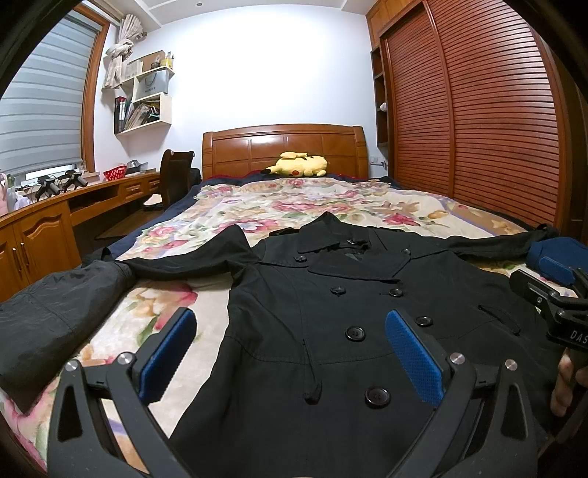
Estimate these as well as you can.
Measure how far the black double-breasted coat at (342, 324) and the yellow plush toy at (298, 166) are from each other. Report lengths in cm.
roughly 152 centimetres

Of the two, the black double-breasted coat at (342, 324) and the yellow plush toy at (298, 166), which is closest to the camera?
the black double-breasted coat

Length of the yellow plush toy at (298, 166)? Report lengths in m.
roughly 0.39 metres

